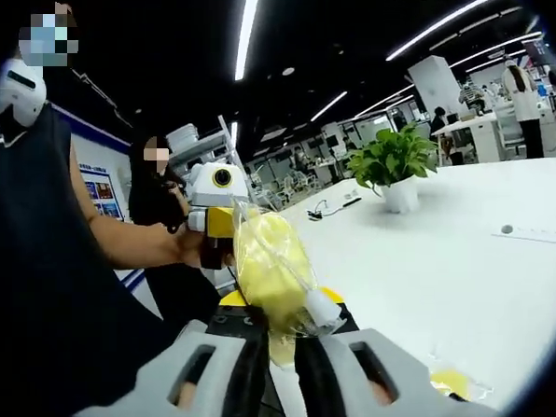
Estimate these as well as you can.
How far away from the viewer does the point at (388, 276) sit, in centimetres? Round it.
40 cm
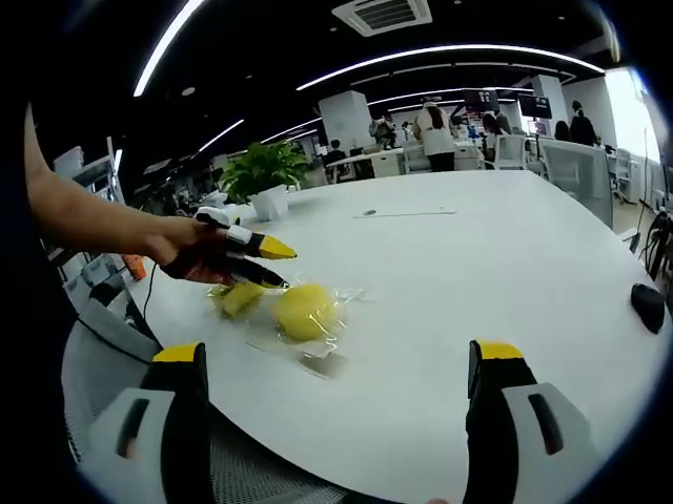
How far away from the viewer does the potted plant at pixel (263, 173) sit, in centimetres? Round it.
78 cm
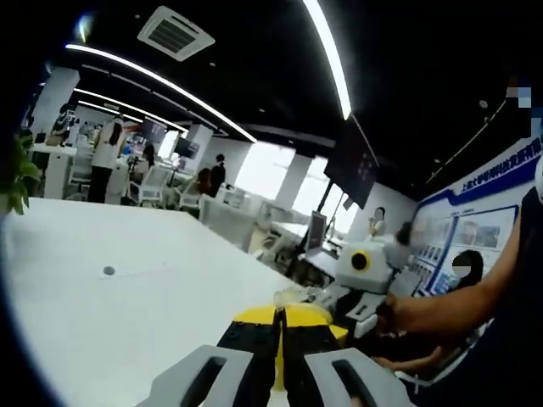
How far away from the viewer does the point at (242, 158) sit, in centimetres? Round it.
530 cm
